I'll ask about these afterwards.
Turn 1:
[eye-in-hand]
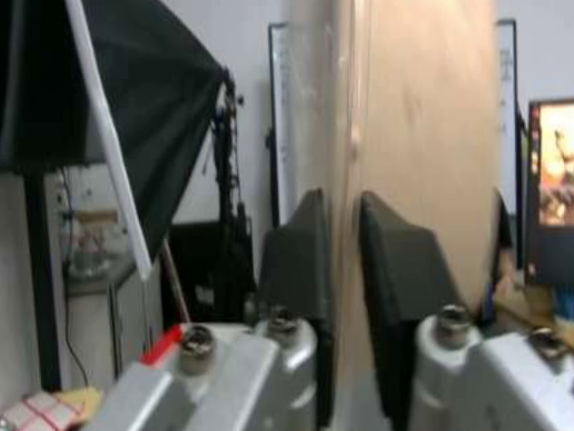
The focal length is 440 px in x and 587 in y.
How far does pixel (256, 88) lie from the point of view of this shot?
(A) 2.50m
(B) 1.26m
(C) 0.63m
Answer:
(A) 2.50m
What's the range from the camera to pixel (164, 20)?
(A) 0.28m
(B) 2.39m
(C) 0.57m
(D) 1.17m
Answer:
(D) 1.17m
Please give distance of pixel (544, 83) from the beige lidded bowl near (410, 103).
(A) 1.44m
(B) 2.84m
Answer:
(B) 2.84m
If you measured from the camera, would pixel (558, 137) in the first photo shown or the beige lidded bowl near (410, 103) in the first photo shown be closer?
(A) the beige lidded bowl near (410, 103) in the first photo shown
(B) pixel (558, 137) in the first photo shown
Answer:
(A) the beige lidded bowl near (410, 103) in the first photo shown
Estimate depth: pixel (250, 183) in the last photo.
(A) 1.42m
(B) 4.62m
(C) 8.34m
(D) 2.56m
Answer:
(D) 2.56m
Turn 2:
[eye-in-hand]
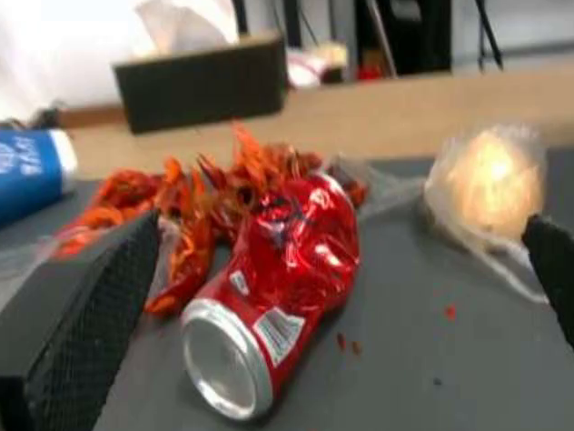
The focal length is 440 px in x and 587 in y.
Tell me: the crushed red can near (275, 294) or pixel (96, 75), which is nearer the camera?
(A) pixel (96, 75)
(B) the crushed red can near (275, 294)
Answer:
(B) the crushed red can near (275, 294)
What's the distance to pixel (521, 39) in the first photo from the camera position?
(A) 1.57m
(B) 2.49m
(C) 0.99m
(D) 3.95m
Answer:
(B) 2.49m
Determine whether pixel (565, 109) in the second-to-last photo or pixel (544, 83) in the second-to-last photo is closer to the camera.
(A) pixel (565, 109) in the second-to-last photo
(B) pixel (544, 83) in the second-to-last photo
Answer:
(A) pixel (565, 109) in the second-to-last photo
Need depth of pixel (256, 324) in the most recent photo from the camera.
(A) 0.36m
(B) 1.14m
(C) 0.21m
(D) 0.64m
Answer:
(C) 0.21m
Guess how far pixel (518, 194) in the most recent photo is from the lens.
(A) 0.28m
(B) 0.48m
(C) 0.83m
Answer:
(A) 0.28m
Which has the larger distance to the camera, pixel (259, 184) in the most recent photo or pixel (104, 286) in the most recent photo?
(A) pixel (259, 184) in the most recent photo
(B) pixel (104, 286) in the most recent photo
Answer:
(A) pixel (259, 184) in the most recent photo
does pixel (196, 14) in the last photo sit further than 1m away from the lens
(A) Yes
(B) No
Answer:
(B) No
